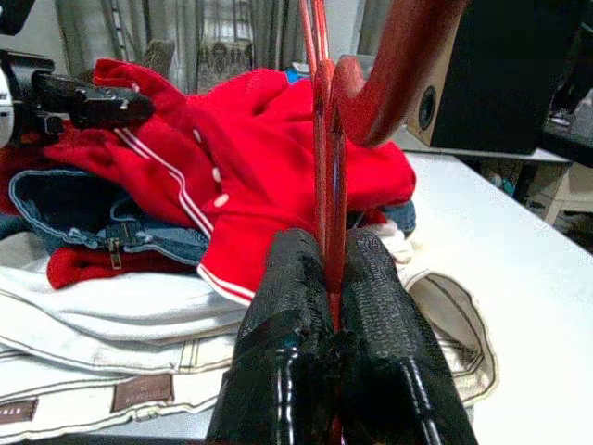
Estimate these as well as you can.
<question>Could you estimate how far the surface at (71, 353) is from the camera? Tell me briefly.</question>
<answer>Along the camera's viewing axis, the surface at (71, 353) is 240 mm out.</answer>
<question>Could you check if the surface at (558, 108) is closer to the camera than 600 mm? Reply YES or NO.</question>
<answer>NO.</answer>
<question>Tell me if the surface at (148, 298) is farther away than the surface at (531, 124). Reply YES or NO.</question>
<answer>NO.</answer>
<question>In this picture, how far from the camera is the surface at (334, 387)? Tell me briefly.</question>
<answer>The surface at (334, 387) is at a depth of 59 mm.</answer>
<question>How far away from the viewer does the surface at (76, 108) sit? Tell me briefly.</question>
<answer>The distance from the camera to the surface at (76, 108) is 266 mm.</answer>
